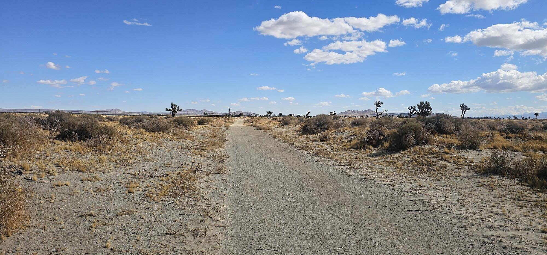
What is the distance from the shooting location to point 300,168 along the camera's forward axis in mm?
12836

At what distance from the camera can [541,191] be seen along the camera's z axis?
759 cm

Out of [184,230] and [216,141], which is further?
[216,141]

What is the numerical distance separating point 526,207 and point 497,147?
878cm

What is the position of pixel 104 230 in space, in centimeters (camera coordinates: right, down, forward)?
(-322, 196, 541)

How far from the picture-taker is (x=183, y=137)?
22953mm

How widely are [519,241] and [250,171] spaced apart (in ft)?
29.0

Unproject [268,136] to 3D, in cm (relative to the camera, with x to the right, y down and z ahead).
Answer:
(-51, 100, 2994)

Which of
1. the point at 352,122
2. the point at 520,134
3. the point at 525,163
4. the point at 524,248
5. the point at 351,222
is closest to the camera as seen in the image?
the point at 524,248

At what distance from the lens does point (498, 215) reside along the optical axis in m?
6.31

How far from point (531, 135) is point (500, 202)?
50.1 ft

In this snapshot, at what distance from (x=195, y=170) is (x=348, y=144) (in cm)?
1147

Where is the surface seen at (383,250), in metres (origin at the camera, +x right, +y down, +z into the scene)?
(1.89, 2.12, 4.88)

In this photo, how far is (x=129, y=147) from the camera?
14.3m

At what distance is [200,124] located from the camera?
50.1 meters

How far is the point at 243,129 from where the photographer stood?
147 ft

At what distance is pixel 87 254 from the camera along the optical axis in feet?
14.7

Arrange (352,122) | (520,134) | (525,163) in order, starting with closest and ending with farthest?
(525,163) < (520,134) < (352,122)

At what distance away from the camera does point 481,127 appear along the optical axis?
80.7 ft

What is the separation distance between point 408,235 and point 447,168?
696cm

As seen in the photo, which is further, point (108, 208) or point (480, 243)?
point (108, 208)

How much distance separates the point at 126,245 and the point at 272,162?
9.76m
